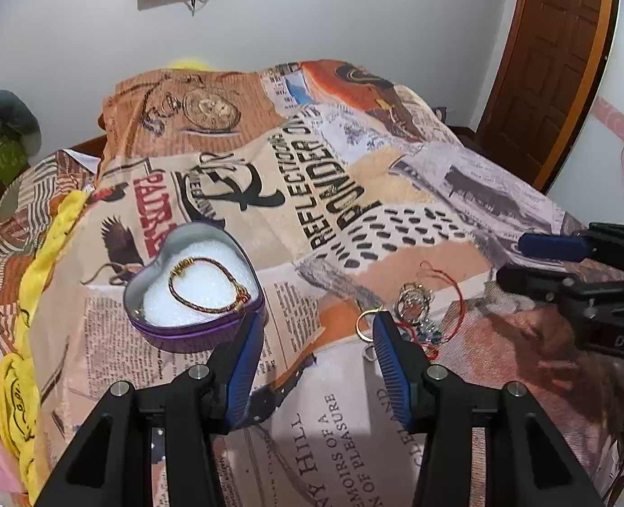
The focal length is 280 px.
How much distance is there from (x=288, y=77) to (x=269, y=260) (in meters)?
0.664

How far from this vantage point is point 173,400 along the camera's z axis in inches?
2.46

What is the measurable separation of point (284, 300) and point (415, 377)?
14.4 cm

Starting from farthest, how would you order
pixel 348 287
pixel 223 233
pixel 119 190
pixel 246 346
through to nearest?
1. pixel 119 190
2. pixel 223 233
3. pixel 348 287
4. pixel 246 346

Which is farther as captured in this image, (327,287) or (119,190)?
(119,190)

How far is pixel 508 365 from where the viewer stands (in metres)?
0.126

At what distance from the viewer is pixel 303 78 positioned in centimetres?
65.7

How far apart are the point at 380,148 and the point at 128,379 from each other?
1.109ft

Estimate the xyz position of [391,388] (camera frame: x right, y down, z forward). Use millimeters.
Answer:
(27, 46, 83)

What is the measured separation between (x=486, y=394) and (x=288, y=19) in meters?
1.497

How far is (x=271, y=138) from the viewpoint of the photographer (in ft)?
1.140

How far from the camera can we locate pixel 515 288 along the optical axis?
0.129 metres

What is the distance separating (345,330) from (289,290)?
71 millimetres

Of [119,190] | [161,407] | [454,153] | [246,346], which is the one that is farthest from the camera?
[454,153]

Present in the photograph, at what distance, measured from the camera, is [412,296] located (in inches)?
6.73

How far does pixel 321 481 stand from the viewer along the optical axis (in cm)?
9.4

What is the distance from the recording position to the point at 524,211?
0.945 ft

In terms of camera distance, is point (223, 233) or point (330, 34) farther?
point (330, 34)

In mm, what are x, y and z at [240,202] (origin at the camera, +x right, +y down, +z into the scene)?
(-69, -49, 260)

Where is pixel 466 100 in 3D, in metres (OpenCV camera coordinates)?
(1.181, -1.173, 1.656)

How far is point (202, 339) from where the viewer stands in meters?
0.166

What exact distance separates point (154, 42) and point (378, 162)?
130.3cm
